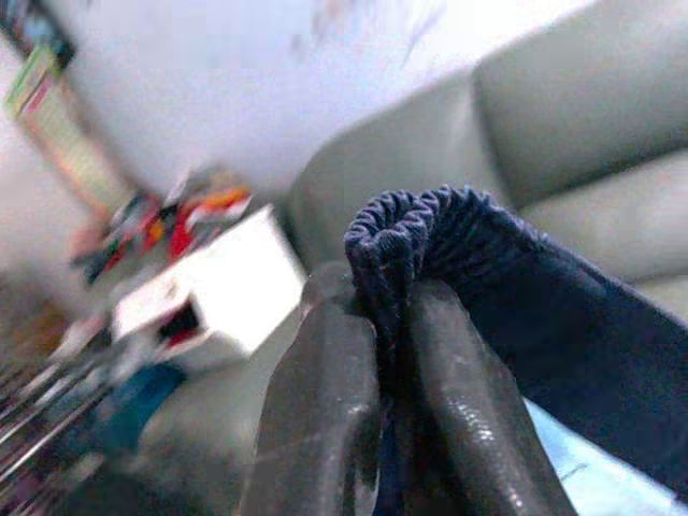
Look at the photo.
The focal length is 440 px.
Does the spot at (228,253) lie beyond 18 in of the camera? Return JSON. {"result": true}
What's the as-the-crow-flies distance from the spot at (392,228) to the spot at (416,266), in inches? Return JSON. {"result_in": 0.5}
In three-dimensional space, how far apart are the spot at (582,274) and the spot at (228,253), in inches? Return JSON. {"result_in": 40.9}
Judging by depth only, is the spot at (544,367) nearer to the viewer than the spot at (428,196)? Return JSON. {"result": false}
Is the spot at (582,274) at less than 5.5 in from the camera? Return JSON. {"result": true}
I want to know how far the spot at (349,36) is from the camera. I need it in inches. Return JSON. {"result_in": 44.0}
